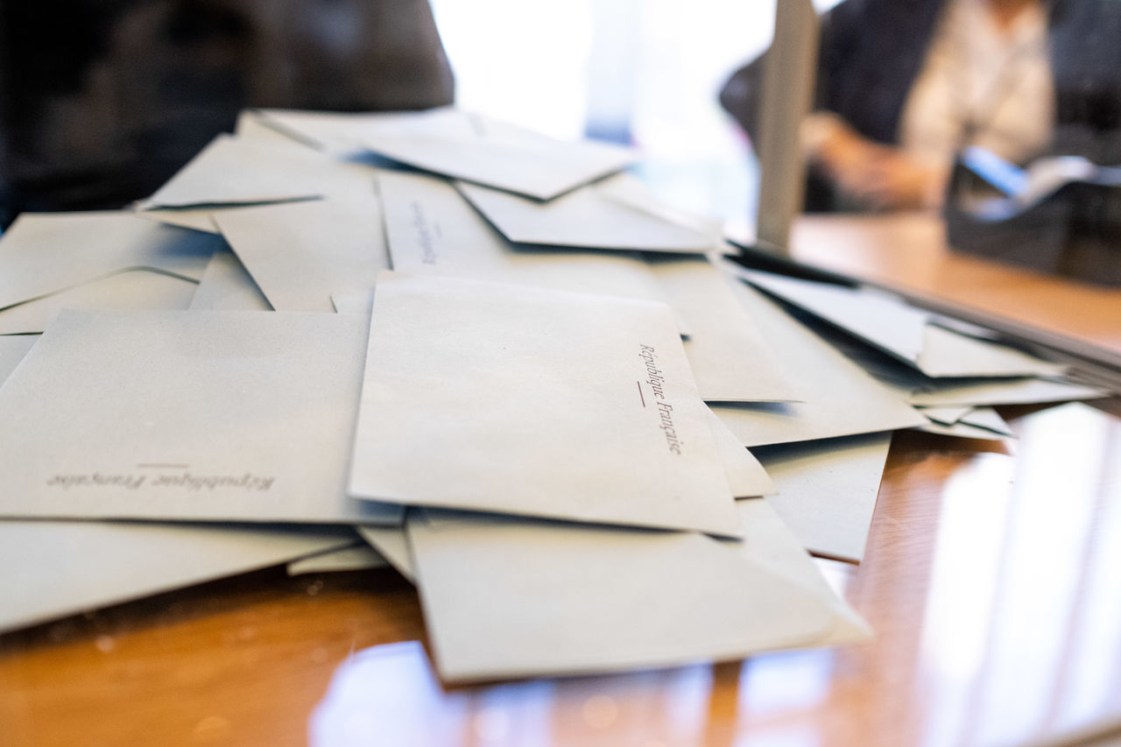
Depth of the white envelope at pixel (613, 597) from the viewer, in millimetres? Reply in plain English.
The white envelope at pixel (613, 597) lies at roughly 270 mm from the camera.
